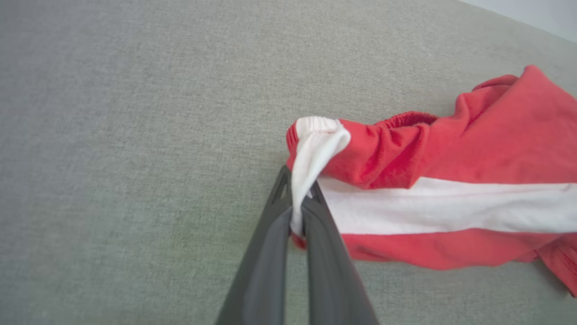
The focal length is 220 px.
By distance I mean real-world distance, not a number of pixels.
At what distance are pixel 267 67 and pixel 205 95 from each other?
0.055 m

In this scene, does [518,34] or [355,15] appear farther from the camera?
[518,34]

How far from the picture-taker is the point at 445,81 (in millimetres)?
212

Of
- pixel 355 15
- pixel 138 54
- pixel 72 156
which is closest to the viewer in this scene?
pixel 72 156

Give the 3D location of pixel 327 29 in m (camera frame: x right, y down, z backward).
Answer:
(0.039, -0.123, -0.216)

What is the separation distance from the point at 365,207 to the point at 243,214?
0.238 ft

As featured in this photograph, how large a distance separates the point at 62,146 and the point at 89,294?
9.1 centimetres

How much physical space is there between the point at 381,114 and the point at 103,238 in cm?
20.7

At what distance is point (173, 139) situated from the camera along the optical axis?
145 millimetres

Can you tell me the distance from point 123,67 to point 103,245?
0.408 ft

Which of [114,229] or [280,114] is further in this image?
[280,114]

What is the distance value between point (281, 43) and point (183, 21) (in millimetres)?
88

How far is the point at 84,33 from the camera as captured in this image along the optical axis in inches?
6.69

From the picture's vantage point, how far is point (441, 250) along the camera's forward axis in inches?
4.30

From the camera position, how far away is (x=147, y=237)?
0.407 ft

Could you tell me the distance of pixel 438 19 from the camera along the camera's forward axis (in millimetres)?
273

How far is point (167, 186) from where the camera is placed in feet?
0.441

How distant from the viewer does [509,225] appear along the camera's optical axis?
0.110 m

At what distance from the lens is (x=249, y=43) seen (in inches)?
7.46

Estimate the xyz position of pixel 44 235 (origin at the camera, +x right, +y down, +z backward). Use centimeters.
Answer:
(-13.7, 4.6, -11.6)

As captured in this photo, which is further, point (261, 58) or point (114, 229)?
point (261, 58)

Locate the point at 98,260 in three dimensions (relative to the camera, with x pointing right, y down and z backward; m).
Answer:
(-0.105, 0.059, -0.117)

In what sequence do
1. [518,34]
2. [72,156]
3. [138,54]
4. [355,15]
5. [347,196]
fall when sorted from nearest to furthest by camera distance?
[347,196], [72,156], [138,54], [355,15], [518,34]
